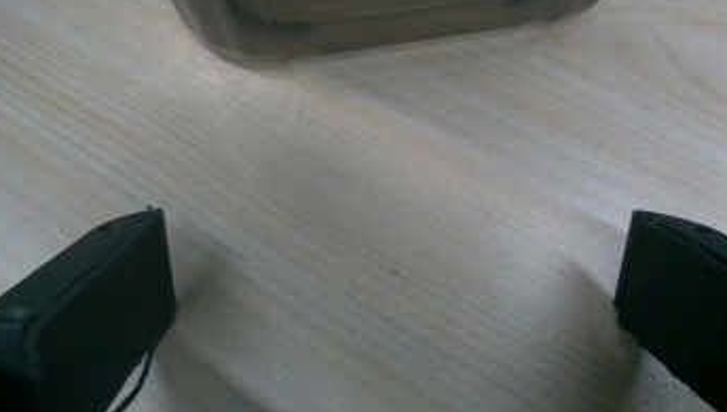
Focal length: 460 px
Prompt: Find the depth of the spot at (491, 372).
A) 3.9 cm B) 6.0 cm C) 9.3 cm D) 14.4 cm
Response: C)

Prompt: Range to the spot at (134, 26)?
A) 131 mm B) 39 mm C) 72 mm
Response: A)

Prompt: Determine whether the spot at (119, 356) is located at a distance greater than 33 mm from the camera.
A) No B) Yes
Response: B)

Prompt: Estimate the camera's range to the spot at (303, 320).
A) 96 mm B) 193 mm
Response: A)

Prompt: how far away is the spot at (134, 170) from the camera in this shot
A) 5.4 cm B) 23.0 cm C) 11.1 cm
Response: C)

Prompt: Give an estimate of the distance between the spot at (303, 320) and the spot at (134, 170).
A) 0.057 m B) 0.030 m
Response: A)

